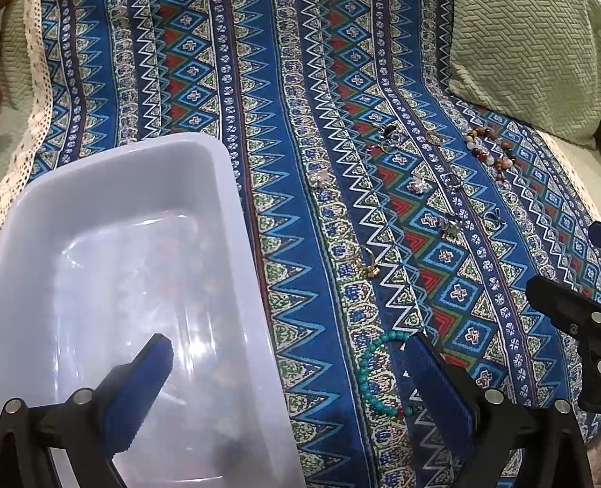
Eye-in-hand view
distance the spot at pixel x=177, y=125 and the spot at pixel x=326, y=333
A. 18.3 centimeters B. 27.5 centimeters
B
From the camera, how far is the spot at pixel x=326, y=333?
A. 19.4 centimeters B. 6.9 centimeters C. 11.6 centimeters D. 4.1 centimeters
A
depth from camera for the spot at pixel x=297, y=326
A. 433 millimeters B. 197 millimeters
B
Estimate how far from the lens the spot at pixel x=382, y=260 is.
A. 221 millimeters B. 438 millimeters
A
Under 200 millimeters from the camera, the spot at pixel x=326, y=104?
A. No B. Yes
A
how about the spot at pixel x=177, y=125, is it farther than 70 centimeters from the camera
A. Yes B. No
B
